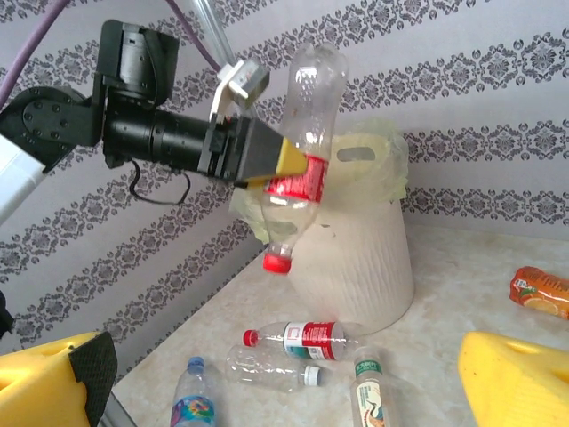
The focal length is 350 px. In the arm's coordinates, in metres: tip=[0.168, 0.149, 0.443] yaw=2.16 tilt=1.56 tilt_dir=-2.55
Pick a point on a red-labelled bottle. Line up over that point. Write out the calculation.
Red-labelled bottle: pixel (318, 67)
Spot straight below the gripper: below the image
Error right in the image ≈ 0.051 m
Error up in the image ≈ 0.310 m
Image right, in the arm's axes = (cos(yaw), sin(yaw)) = (cos(2.16), sin(2.16)) = (-0.556, 0.831)
Image up, in the arm's axes = (-sin(yaw), cos(yaw)) = (-0.831, -0.556)
Move = error right × image right + error up × image up = 0.051 × (-0.556, 0.831) + 0.310 × (-0.831, -0.556) = (-0.286, -0.130) m
New position = tip + move = (0.168, 0.149) + (-0.286, -0.130) = (-0.118, 0.019) m
Distance to move = √((-0.286)² + (-0.130)²) = 0.314 m
Lined up before the move (within 0.02 m)? 0.314 ≥ 0.02, so no
